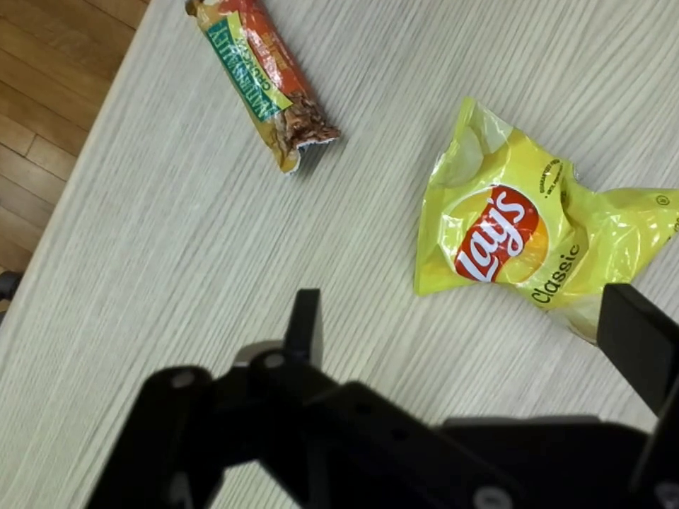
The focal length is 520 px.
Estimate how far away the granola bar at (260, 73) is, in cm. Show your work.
Physical size ~ 4.0 cm
Edges: (235, 89), (290, 55)
Size in pixels = sqrt((290 - 235)**2 + (89 - 55)**2) = 65 px
Distance from the camera = focal length * physical size / size in pixels = 520 * 4.0 / 65 = 32.0 cm
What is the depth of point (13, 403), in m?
0.374
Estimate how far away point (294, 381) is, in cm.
10.4
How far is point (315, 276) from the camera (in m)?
0.354
